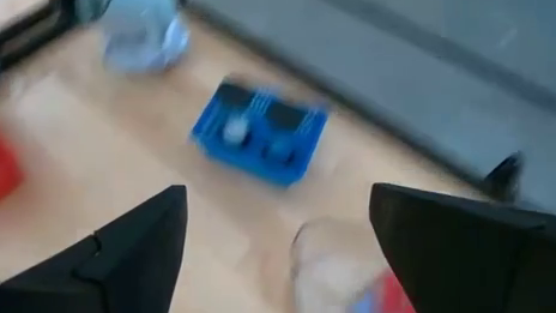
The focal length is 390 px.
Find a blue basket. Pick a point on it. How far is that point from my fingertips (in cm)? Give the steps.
Where the fingertips would meet: at (285, 203), depth: about 10.9 cm
Blue basket: at (271, 155), depth: about 53.3 cm
Forward = object depth - fingertip depth = 53.3 - 10.9 = 42.4 cm
Right of the fingertips: about 2.1 cm
Down from the fingertips: about 0.7 cm
Distance = sqrt(forward^2 + right^2 + down^2) = sqrt(42.4^2 + 2.1^2 + 0.7^2) = 42.5 cm
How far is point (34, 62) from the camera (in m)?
0.64
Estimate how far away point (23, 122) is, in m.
0.57
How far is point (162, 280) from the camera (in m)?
0.09
